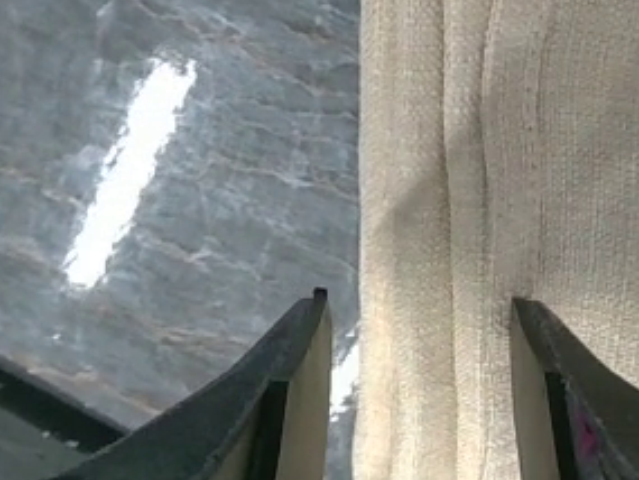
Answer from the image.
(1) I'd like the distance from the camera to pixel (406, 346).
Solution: Around 17.5 cm
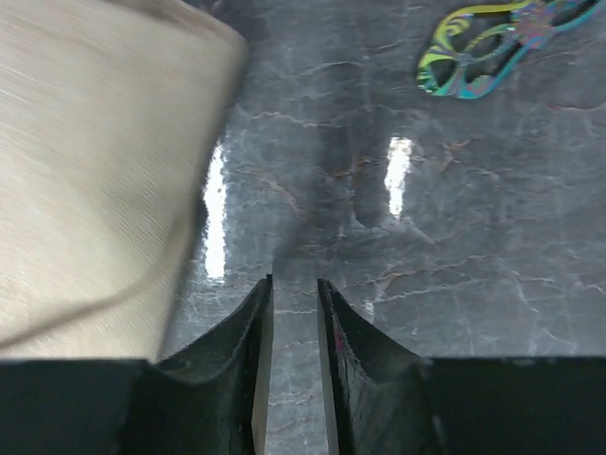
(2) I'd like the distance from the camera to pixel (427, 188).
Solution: Around 13.9 cm
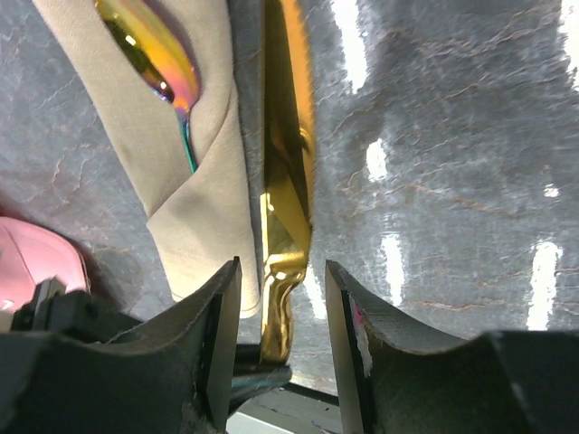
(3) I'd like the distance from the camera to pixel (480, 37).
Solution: Around 12.8 cm
